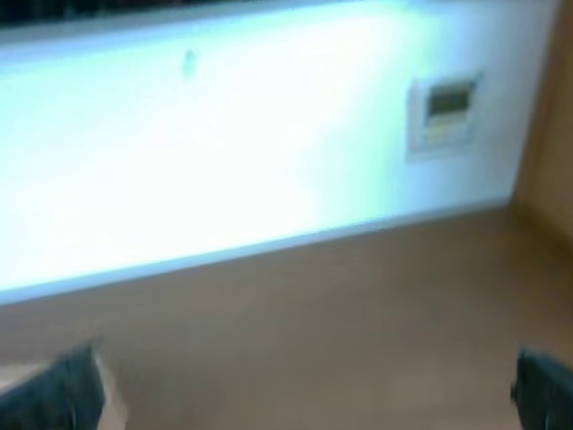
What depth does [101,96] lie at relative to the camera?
61.3 centimetres

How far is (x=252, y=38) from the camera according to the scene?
1.997ft

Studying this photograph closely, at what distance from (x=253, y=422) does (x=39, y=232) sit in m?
0.466

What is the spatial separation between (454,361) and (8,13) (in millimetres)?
753

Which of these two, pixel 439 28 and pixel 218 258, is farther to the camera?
pixel 218 258

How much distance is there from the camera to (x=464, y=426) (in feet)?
1.445

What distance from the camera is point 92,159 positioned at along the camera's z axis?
655 millimetres

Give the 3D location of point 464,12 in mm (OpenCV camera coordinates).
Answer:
(276, -313, 639)

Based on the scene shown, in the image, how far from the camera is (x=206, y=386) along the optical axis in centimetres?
53.4

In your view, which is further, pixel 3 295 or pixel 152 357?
pixel 3 295

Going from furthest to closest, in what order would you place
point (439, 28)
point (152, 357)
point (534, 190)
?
point (534, 190)
point (439, 28)
point (152, 357)

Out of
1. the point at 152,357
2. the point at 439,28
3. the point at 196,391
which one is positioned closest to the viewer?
the point at 196,391

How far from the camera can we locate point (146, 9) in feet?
2.017

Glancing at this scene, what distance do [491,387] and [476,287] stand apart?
18.2 cm

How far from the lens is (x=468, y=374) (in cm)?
49.6

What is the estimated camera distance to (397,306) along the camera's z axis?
0.614 m

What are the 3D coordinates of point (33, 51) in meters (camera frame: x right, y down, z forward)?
(-0.331, -0.214, 0.574)

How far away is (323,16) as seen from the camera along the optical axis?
60.9 cm

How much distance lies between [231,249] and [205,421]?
0.334m

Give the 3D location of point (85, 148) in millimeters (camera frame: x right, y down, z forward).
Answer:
(-296, -98, 646)

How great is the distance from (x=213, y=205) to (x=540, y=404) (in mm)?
670

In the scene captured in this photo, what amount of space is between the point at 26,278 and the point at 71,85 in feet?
1.129
